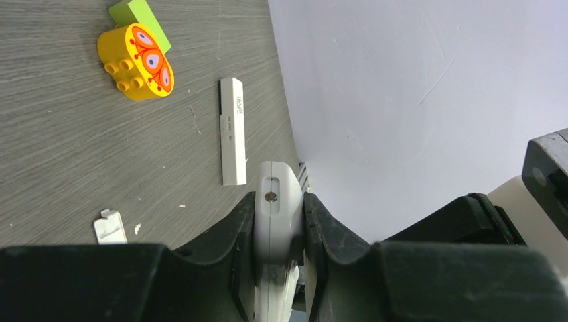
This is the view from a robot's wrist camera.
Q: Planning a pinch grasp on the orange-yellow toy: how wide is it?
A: The orange-yellow toy is approximately 4.8cm in width.
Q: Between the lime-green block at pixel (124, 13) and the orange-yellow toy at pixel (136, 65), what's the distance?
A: The actual distance between the lime-green block at pixel (124, 13) and the orange-yellow toy at pixel (136, 65) is close to 5.2cm.
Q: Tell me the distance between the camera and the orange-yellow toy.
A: Along the camera's viewing axis, the orange-yellow toy is 23.7cm out.
